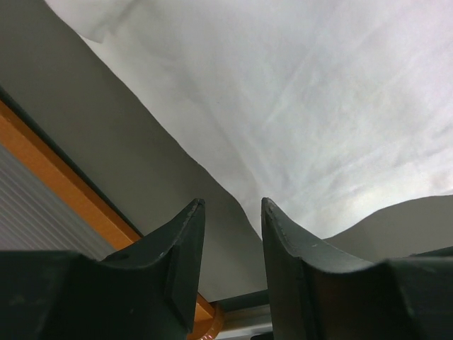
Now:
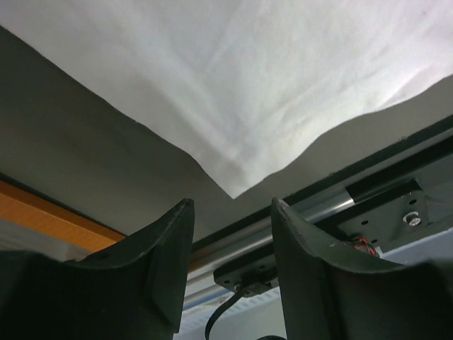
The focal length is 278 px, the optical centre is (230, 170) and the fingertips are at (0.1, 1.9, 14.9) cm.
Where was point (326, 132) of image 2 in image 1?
[385, 209]
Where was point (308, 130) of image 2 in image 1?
[361, 201]
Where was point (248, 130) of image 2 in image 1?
[296, 189]
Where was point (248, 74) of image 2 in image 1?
[299, 137]
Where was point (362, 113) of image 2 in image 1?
[428, 195]
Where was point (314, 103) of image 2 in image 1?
[368, 174]
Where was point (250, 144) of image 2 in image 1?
[298, 204]
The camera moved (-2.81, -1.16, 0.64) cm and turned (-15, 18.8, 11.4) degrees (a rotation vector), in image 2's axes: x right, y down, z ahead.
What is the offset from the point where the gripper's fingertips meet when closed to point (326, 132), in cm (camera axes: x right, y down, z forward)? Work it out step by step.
Match in image 1: (385, 209)
Lens distortion: small
Without the rotation = (385, 209) rotated by (15, -18.8, -11.4) degrees = (279, 116)
Shift in x = 279 - 326 = -47 px
Pixels from centre = 279 - 230 = 49 px
Depth = (focal length * move right - pixels from centre * move ahead) / shift = (278 * (-2.81) - 49 * 0.64) / (-47) = (-781.18 - 31.36) / (-47) = -812.54 / (-47) = 17.3 cm
Right of the camera = (x - centre x) * depth / focal length = (326 - 230) * 17.3 / 278 = 6.0 cm
Down from the camera = (y - centre y) * depth / focal length = (132 - 170) * 17.3 / 278 = -2.4 cm
From the fingertips = (right, down, depth) - fingertips = (6.0, -2.4, 17.3) - (0.1, 1.9, 14.9) = (5.9, -4.3, 2.4) cm
Between the fingers? no
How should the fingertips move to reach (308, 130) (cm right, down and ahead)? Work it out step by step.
Match in image 1: (361, 201)
Lens distortion: small
Without the rotation = (361, 201) rotated by (15, -18.8, -11.4) degrees = (259, 112)
Shift in x = 259 - 308 = -49 px
Pixels from centre = 259 - 230 = 29 px
Depth = (focal length * move right - pixels from centre * move ahead) / shift = (278 * (-2.81) - 29 * 0.64) / (-49) = (-781.18 - 18.56) / (-49) = -799.74 / (-49) = 16.3 cm
Right of the camera = (x - centre x) * depth / focal length = (308 - 230) * 16.3 / 278 = 4.6 cm
Down from the camera = (y - centre y) * depth / focal length = (130 - 170) * 16.3 / 278 = -2.3 cm
From the fingertips = (right, down, depth) - fingertips = (4.6, -2.3, 16.3) - (0.1, 1.9, 14.9) = (4.5, -4.2, 1.4) cm
Between the fingers? no
